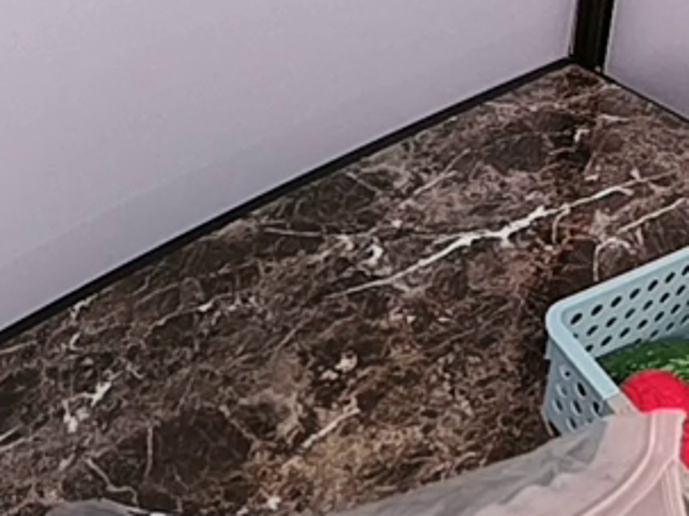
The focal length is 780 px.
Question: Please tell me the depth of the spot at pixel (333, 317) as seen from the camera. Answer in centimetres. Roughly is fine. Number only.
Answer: 52

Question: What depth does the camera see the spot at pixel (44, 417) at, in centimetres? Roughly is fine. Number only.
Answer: 46

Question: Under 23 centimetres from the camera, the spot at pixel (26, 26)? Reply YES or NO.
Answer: NO

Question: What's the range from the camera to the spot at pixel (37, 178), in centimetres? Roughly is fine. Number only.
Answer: 51

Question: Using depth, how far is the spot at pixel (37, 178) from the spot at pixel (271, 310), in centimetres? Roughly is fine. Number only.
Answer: 19

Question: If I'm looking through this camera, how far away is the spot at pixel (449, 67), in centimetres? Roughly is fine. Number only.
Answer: 73

